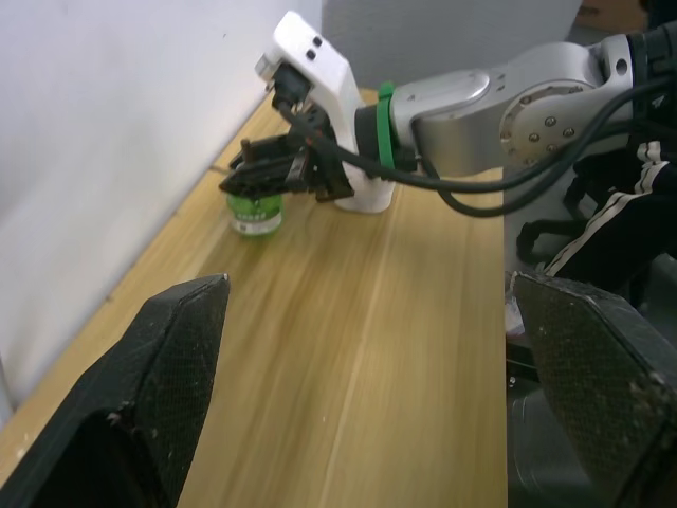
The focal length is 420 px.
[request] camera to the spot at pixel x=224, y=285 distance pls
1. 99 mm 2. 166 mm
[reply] 1.
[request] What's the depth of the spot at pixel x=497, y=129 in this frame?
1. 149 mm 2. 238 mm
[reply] 2.
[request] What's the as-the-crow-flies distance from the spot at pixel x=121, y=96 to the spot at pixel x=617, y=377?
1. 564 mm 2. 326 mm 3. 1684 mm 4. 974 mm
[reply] 2.
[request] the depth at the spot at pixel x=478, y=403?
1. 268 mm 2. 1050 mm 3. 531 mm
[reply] 1.
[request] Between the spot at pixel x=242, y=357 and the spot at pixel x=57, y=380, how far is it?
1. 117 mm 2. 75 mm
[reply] 1.
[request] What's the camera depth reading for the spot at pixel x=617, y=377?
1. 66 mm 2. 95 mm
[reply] 1.
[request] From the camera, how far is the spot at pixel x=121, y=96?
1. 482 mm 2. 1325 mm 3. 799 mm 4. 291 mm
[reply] 4.
